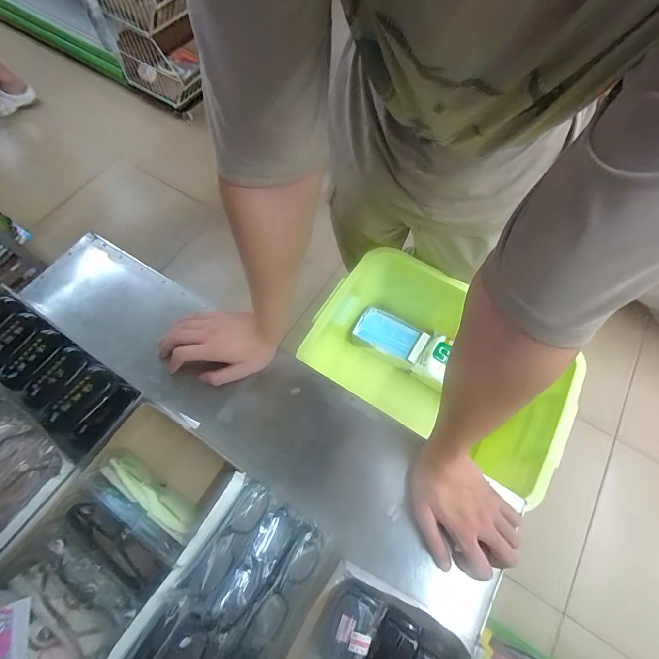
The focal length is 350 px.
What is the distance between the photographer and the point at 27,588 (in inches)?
14.93

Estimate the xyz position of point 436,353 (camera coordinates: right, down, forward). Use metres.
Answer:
(0.266, 0.062, 0.869)

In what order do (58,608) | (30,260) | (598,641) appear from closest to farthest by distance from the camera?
1. (58,608)
2. (598,641)
3. (30,260)

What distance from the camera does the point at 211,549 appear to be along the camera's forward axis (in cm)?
39.1

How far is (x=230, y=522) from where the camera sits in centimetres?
41.0

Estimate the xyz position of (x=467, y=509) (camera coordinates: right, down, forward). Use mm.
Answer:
(167, 217, 420)

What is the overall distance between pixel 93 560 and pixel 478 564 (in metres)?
0.442

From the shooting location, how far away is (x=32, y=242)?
1.233m

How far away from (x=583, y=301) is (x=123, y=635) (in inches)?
20.10

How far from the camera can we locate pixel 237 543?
0.405 m

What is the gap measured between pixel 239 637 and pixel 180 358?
331 millimetres

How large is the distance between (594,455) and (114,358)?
171.5 cm

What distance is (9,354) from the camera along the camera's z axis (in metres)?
0.449

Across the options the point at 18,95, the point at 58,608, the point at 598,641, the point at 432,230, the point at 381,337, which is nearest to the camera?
the point at 58,608

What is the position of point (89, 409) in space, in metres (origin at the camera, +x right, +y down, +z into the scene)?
(-0.286, 0.096, 0.416)

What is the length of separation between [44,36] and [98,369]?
8.352ft

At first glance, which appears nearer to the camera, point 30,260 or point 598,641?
point 598,641

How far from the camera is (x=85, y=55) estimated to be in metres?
1.991

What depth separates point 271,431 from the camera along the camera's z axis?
48.8 cm

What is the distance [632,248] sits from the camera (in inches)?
7.74

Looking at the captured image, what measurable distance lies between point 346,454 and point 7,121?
2268 millimetres

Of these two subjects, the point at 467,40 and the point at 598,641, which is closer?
the point at 467,40

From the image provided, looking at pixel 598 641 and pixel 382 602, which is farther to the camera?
pixel 598 641
